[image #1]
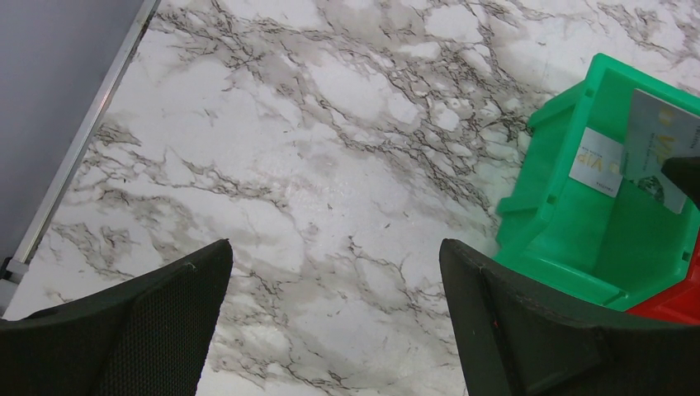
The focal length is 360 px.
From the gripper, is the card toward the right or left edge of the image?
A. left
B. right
B.

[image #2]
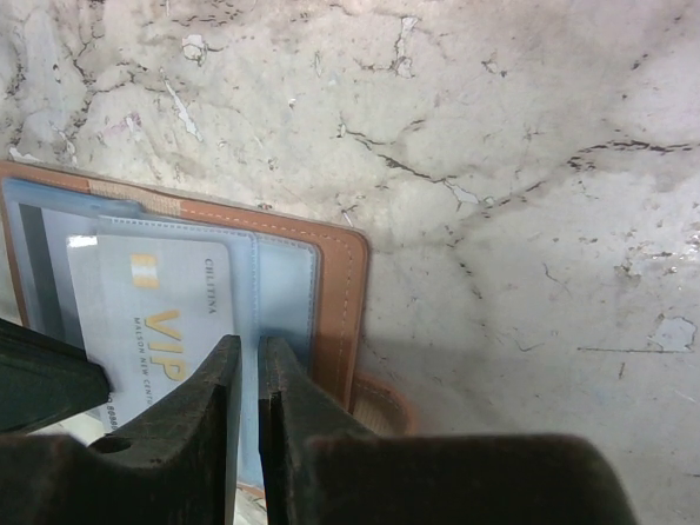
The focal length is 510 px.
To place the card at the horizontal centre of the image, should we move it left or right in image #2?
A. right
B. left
A.

